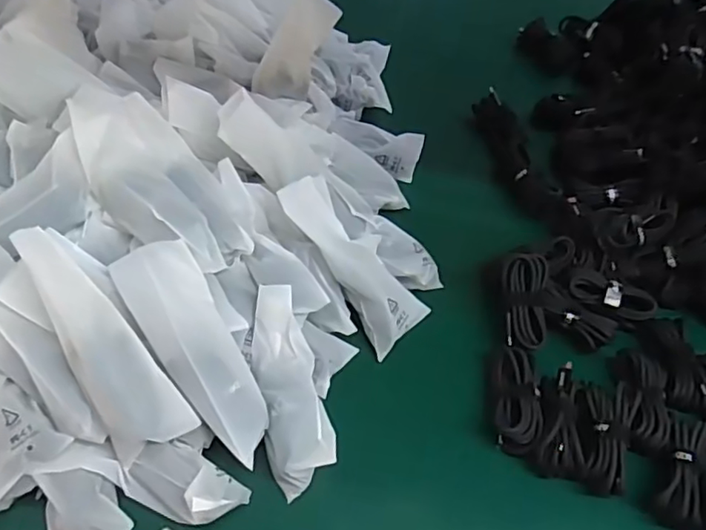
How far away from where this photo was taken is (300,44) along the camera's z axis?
1.622 ft

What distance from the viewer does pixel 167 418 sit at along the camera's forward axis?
1.217 feet

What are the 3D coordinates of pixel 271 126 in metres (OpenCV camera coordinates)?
(-0.061, -0.103, 0.437)

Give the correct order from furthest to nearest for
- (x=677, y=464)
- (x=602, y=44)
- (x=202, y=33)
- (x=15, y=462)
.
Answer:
(x=602, y=44)
(x=202, y=33)
(x=677, y=464)
(x=15, y=462)

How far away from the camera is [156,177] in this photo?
1.371ft

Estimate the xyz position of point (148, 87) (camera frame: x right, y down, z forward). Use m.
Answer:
(-0.178, -0.155, 0.509)

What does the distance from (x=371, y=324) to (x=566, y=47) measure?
453 mm

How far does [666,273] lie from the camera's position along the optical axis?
499 millimetres

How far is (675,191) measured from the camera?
1.795ft

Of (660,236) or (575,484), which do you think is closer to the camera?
(575,484)

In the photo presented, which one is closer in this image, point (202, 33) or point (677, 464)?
point (677, 464)

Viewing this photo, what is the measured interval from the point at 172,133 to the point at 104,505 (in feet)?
0.834

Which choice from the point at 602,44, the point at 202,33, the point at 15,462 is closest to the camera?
the point at 15,462

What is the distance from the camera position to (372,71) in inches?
24.84

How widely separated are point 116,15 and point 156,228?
27.9cm

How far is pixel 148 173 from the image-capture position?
41.6 centimetres

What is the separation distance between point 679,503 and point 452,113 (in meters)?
0.602

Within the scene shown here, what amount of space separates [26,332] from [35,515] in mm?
117

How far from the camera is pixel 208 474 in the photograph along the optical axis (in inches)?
14.15

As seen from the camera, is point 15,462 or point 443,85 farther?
point 443,85

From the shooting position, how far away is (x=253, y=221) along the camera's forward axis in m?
0.454

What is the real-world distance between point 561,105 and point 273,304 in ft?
1.315

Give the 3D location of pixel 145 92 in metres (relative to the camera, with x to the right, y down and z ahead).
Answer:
(-0.181, -0.150, 0.510)
